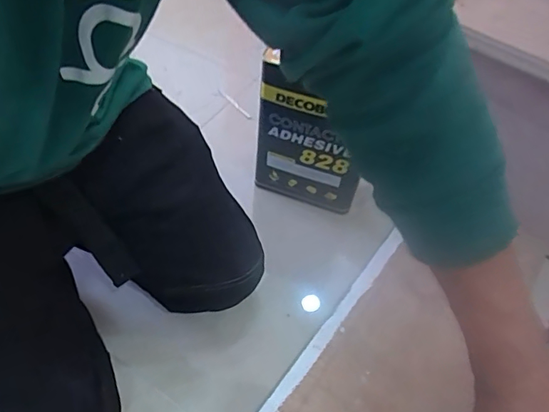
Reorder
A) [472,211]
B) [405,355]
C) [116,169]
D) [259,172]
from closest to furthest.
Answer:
[472,211], [116,169], [405,355], [259,172]

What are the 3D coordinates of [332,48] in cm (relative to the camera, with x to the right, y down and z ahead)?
(3.0, -8.3, 25.4)

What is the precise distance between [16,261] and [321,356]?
1.235 ft

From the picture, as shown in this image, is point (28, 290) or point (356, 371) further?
point (356, 371)

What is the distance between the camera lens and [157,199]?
0.511 meters

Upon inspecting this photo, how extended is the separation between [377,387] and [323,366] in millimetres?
70

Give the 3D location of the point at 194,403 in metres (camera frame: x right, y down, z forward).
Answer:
(-0.101, 0.243, 0.559)

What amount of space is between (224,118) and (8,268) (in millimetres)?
565

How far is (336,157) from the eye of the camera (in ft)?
2.211

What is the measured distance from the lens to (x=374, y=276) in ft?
2.226

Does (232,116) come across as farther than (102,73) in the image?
Yes

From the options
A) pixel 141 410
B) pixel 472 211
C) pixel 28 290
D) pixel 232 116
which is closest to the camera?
pixel 472 211

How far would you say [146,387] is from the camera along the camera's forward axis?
0.563 m

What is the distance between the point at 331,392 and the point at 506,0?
0.603 meters

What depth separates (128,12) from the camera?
0.273 meters

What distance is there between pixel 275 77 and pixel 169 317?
1.160ft

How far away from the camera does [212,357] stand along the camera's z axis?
2.009 feet

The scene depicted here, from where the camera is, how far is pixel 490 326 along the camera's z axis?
0.316 meters

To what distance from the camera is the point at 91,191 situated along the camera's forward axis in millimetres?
477

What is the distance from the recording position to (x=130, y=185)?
498 mm

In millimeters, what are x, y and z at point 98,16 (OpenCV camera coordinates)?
(-107, -113, 278)

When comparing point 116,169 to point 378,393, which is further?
point 378,393

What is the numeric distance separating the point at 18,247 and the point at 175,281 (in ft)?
0.575
